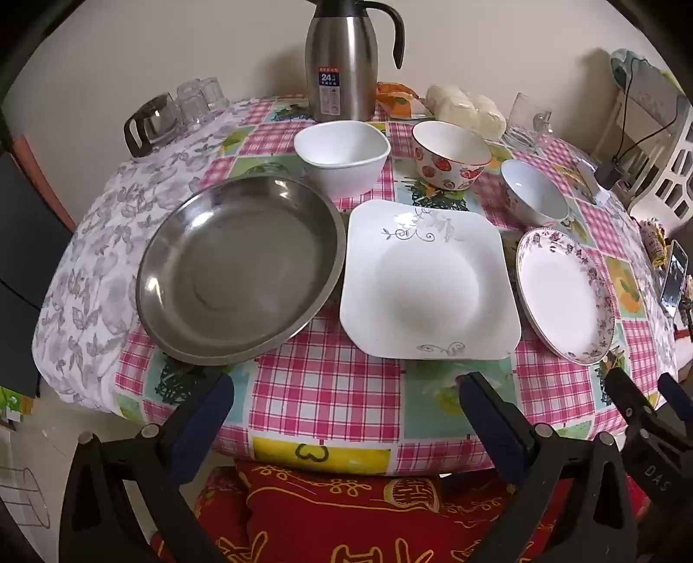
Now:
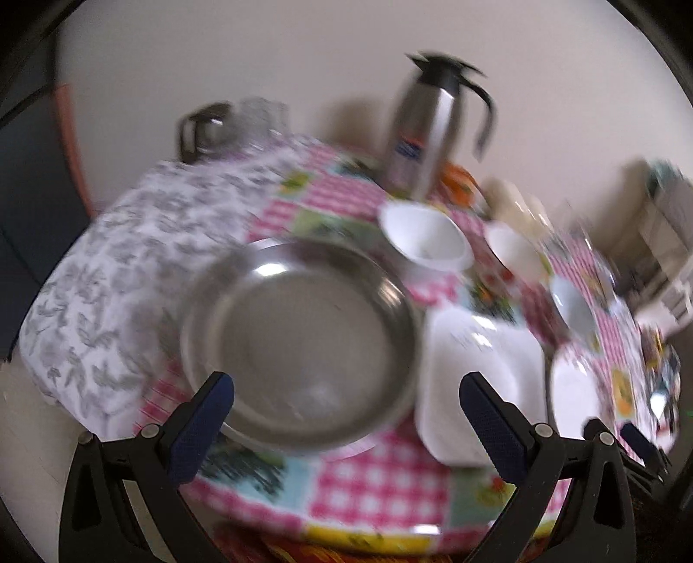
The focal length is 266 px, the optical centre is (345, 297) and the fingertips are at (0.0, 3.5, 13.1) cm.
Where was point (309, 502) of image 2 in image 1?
[251, 412]
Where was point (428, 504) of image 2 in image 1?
[377, 411]
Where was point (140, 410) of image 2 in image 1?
[120, 361]
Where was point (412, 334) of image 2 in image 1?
[335, 233]
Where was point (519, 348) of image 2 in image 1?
[470, 234]
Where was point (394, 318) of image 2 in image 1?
[316, 222]
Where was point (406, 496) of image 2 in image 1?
[351, 403]
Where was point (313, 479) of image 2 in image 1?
[253, 387]
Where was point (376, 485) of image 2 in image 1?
[317, 392]
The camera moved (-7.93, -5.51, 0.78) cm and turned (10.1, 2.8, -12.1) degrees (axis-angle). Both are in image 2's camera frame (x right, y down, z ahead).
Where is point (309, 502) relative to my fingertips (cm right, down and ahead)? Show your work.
In image 1: (251, 412)
Lens distortion: too large to triangulate
Depth ≈ 16.5 cm
Right of the camera ≈ -2.8 cm
Down from the camera ≈ 16.4 cm
From the fingertips = (right, down, depth) − fingertips = (-2.8, 16.4, 16.5) − (0.0, 3.5, 13.1) = (-2.8, 12.9, 3.4) cm
Is that point where the fingertips would close? no
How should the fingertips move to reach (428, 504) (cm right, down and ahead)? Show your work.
In image 1: (377, 411)
Lens distortion: too large to triangulate
Depth ≈ 17.3 cm
Right of the camera ≈ 7.3 cm
Down from the camera ≈ 18.1 cm
From the fingertips = (right, down, depth) − fingertips = (7.3, 18.1, 17.3) − (0.0, 3.5, 13.1) = (7.3, 14.6, 4.2) cm
Is that point where the fingertips would close? no
